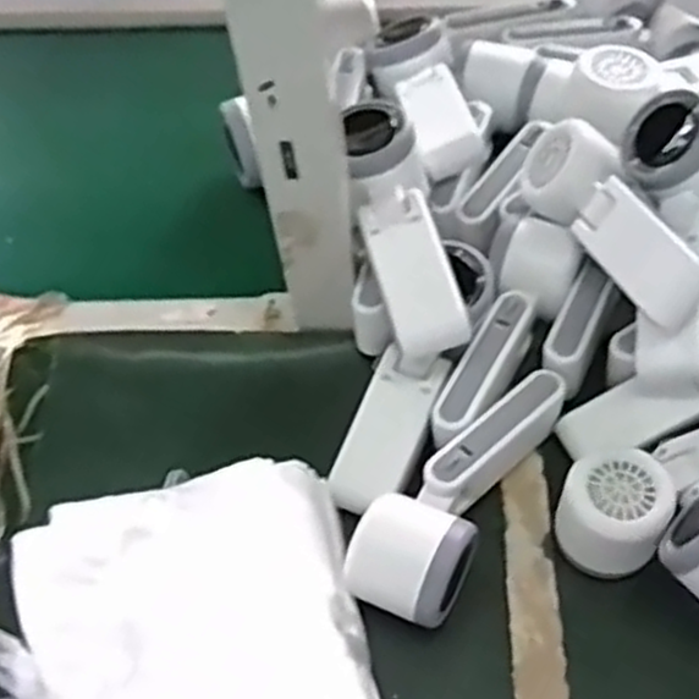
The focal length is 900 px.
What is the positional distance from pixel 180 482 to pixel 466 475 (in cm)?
15.0

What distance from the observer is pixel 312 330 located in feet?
1.906

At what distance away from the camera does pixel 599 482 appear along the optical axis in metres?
0.454

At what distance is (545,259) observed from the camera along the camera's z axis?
0.550m

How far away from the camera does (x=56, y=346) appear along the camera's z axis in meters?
0.589

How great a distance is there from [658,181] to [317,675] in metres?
0.331

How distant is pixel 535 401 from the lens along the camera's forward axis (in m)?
0.499

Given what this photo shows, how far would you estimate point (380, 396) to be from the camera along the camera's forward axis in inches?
20.53

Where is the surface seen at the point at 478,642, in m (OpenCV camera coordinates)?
(0.069, 0.157, 0.459)

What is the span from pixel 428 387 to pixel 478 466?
2.41 inches

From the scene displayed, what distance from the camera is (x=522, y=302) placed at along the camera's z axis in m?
0.532

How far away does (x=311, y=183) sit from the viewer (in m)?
0.497

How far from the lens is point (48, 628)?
0.435m

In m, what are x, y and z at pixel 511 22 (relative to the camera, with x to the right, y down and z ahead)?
(0.126, -0.239, 0.717)

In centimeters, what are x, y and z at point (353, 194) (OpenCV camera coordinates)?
(0.6, -8.5, 54.6)

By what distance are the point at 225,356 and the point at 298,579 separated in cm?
17.7

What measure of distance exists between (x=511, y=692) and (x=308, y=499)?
14.8 centimetres

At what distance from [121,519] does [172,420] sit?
115 mm
